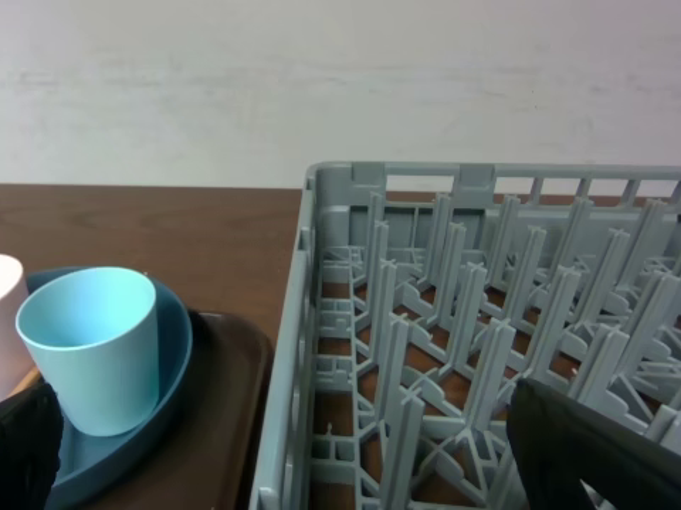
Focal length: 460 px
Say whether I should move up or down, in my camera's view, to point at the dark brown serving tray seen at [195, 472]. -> down
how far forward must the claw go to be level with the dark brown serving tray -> 11.5 cm
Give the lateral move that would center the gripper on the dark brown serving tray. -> 4.6 cm left
